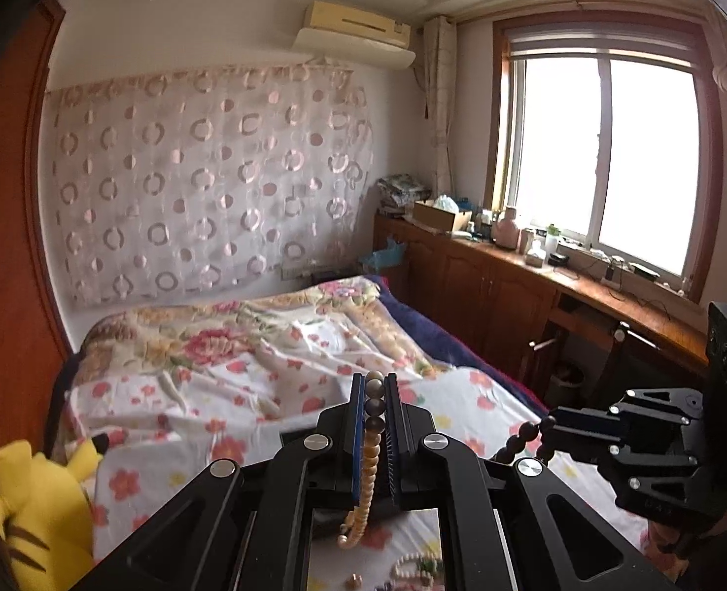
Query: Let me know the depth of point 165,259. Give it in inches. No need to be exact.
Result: 65 inches from the camera.
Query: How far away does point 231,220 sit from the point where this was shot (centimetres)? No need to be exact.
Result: It's roughly 181 centimetres from the lens.
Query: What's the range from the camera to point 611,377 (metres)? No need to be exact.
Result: Close to 0.62 metres.
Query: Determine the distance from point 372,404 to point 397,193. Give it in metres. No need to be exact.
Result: I get 2.19 metres.
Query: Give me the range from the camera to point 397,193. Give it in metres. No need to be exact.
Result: About 2.14 metres from the camera.
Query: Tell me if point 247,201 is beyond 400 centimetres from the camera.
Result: No
